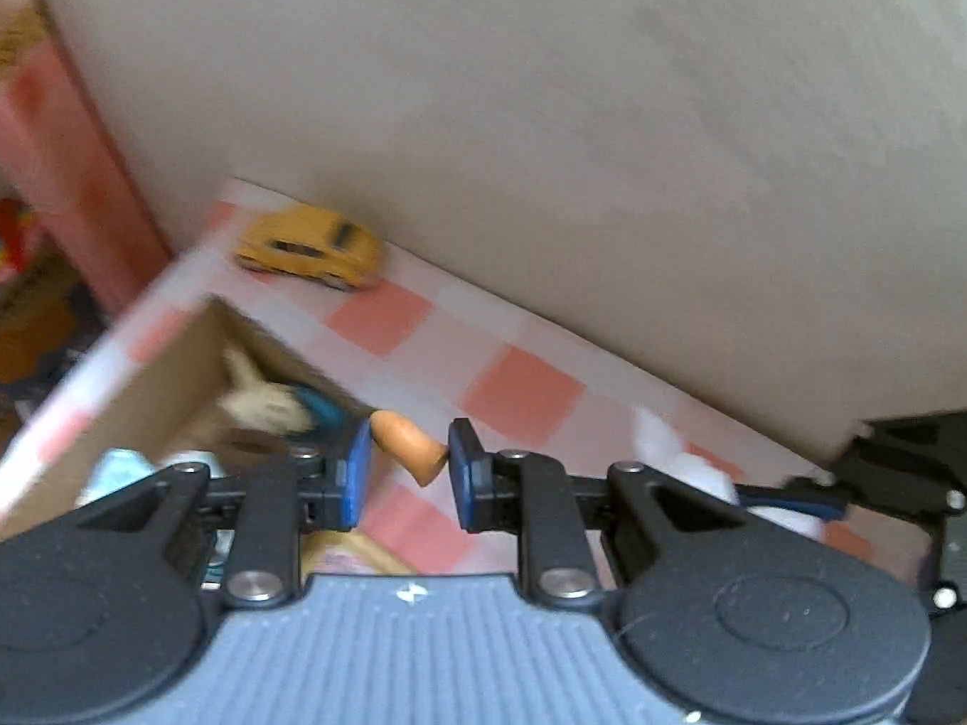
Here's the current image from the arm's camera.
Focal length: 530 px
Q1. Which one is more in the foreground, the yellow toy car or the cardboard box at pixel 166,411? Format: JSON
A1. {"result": "cardboard box"}

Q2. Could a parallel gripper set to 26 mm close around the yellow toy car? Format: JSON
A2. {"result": false}

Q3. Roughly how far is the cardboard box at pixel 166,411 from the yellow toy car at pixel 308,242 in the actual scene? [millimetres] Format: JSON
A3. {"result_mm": 148}

